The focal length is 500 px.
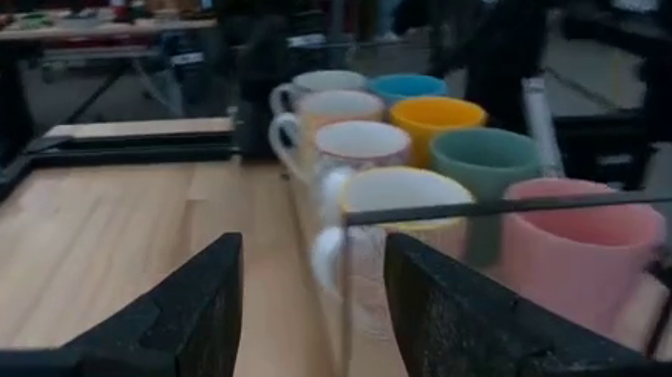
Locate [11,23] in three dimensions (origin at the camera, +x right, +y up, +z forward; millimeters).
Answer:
(-2022, 1027, 2858)

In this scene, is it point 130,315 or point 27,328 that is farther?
point 27,328

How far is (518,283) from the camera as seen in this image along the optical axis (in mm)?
351

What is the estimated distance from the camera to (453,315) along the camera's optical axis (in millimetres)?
78

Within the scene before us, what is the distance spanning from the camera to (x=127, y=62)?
422.9cm

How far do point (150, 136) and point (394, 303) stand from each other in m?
0.77

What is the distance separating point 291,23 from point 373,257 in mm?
315

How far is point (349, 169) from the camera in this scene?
1.305 ft

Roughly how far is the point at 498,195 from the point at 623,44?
25.62 inches

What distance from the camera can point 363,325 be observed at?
0.36m

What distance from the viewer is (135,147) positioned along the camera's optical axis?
2.474ft

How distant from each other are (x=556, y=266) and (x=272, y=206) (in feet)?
1.22

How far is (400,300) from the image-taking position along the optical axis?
0.322ft

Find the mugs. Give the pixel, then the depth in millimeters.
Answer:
(399, 192), 365 millimeters

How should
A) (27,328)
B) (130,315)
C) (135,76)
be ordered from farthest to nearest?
1. (135,76)
2. (27,328)
3. (130,315)

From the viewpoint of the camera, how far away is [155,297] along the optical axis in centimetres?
7.2

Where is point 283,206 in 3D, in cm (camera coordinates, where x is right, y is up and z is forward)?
(-6.7, -2.2, 62.4)

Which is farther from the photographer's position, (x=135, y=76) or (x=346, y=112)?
(x=135, y=76)
